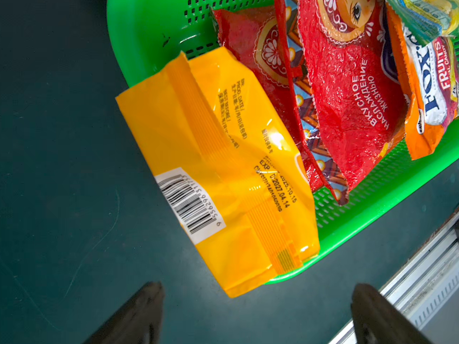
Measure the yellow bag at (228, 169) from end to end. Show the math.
Actual span: about 12.2 cm
Endpoints: (167, 64), (288, 271)
Span in the image = sqrt((288 - 167)^2 + (271 - 64)^2) = 240 px
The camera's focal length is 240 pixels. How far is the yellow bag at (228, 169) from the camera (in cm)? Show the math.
Depth = focal length * actual span / span in the image = 240 * 12.2 / 240 = 12.2 cm
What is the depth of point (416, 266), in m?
0.421
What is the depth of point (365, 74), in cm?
22.8
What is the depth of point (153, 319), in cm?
8.8
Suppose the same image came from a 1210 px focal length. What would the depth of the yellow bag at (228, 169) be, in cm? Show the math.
Depth = focal length * actual span / span in the image = 1210 * 12.2 / 240 = 61.5 cm
